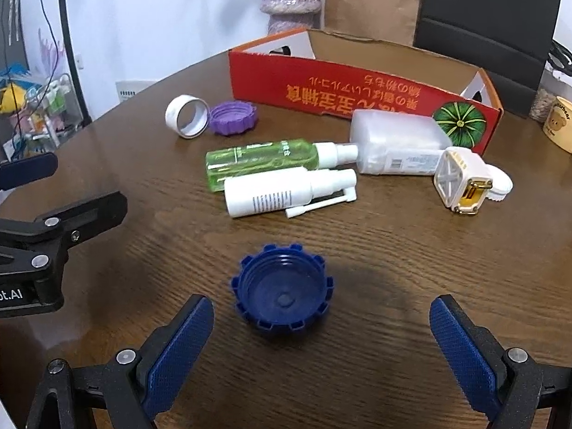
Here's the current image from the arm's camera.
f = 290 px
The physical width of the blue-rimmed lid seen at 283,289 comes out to 2.1 in.
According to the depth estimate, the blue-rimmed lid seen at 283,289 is 6.3 in from the camera.
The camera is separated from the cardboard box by 11.2 in.
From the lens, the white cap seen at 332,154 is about 8.9 in away.
